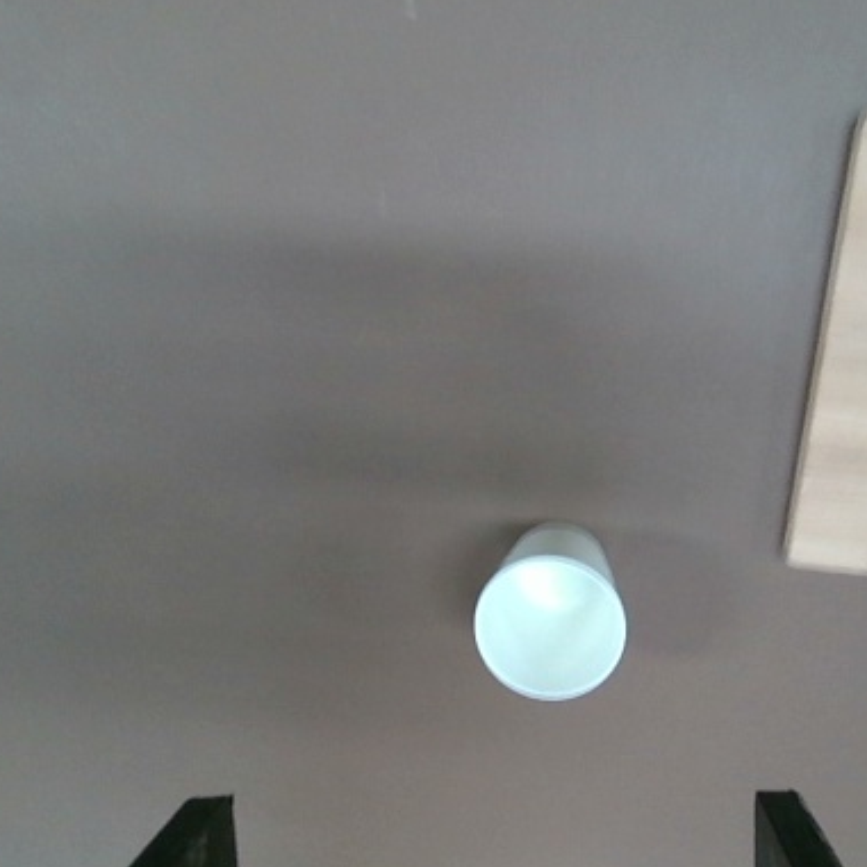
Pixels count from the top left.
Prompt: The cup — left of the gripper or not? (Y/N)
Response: N.

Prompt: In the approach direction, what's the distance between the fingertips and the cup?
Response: Approx. 12.0 inches.

